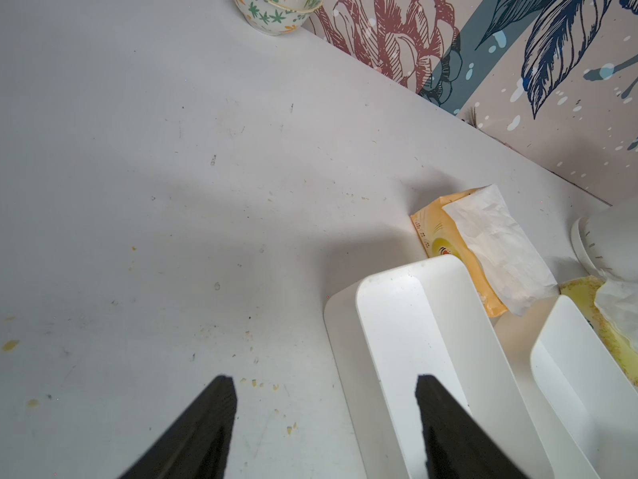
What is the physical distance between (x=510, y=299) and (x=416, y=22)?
379 millimetres

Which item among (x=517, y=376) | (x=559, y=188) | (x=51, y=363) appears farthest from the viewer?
(x=559, y=188)

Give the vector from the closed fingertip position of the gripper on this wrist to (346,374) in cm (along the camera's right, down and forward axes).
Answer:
(1.9, 5.1, 11.7)

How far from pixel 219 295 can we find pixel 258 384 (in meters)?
0.068

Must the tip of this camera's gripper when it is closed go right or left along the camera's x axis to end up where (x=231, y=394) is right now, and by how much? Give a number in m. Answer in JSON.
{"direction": "left", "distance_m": 0.034}

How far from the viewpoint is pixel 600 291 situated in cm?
33.0

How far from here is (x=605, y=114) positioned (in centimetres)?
47.3

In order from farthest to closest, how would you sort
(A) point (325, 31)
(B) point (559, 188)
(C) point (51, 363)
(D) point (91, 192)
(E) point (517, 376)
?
1. (B) point (559, 188)
2. (A) point (325, 31)
3. (E) point (517, 376)
4. (D) point (91, 192)
5. (C) point (51, 363)

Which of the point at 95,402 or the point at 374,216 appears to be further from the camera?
the point at 374,216

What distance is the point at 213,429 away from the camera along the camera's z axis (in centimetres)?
8.2

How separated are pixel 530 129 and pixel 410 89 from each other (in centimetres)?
25.9

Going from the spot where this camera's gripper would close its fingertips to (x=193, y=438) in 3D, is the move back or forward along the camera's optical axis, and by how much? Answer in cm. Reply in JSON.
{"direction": "back", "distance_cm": 2.6}

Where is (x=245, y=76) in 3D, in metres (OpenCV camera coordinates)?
(-0.083, -0.172, 0.302)

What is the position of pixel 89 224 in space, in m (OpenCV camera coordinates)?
(-0.163, -0.010, 0.196)

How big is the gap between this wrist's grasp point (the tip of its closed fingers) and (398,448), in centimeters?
10.9

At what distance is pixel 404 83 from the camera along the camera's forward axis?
45.1 centimetres

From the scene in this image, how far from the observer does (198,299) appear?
0.205 meters

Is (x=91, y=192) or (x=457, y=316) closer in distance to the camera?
(x=91, y=192)

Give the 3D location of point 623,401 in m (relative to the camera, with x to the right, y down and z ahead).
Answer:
(0.334, 0.166, 0.287)

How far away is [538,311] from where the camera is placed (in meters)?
0.269

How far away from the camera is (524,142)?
525mm

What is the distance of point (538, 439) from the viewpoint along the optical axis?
205 mm

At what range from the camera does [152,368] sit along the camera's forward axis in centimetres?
18.1

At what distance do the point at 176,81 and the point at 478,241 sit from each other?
33.6 centimetres

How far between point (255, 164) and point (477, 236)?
0.235m

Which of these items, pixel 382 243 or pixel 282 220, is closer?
pixel 282 220

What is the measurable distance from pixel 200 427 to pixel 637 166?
0.888 metres
